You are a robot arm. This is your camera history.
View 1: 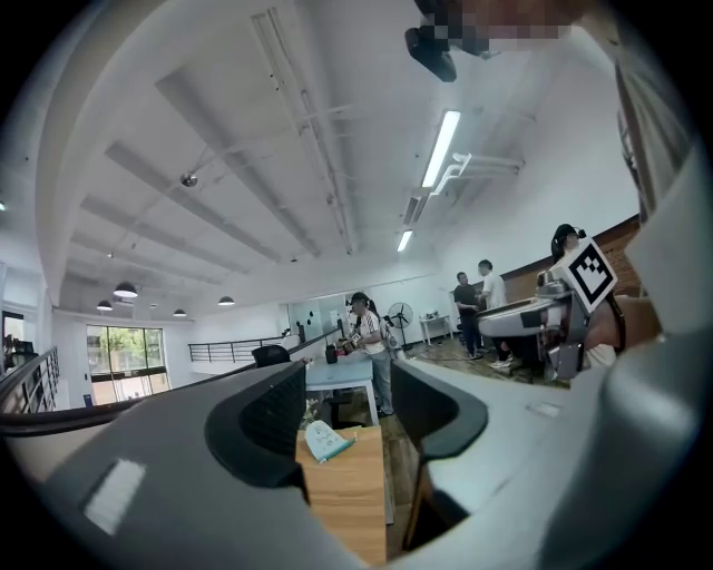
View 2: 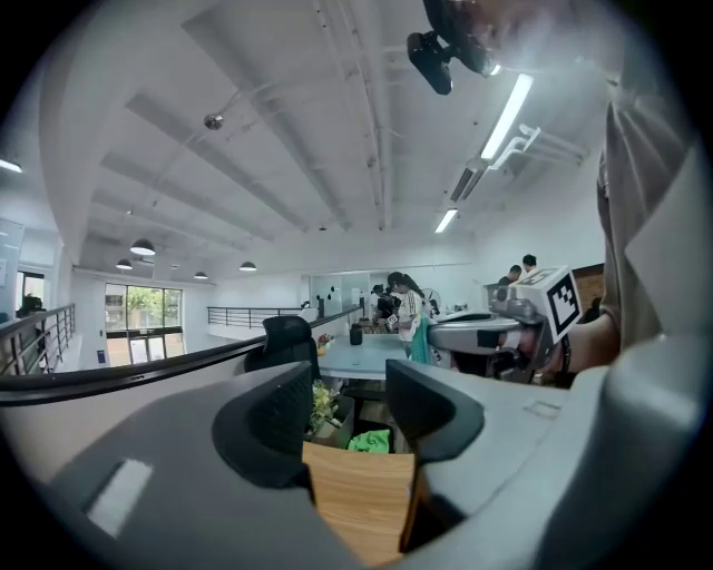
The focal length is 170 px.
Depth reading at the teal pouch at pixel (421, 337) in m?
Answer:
0.17 m
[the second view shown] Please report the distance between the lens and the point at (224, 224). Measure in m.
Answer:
4.28 m
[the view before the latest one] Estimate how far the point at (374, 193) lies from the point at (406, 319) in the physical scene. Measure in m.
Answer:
3.78 m
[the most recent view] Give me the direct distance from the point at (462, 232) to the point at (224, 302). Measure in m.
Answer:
9.48 m
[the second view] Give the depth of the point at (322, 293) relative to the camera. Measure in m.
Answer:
6.27 m
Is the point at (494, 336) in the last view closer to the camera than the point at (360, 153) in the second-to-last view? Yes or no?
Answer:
Yes
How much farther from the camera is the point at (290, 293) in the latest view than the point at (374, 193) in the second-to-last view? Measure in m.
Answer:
2.48 m
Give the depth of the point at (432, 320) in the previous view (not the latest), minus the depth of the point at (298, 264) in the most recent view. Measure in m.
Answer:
-1.05 m
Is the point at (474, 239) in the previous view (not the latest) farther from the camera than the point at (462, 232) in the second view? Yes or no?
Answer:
No
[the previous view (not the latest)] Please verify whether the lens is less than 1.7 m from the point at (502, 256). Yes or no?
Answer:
No
